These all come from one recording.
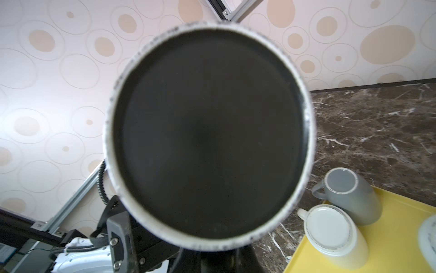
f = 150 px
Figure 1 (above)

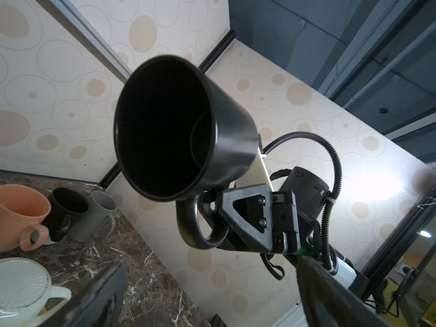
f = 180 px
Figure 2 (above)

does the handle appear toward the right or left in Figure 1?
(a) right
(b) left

(a) right

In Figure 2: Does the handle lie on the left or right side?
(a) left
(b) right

(a) left

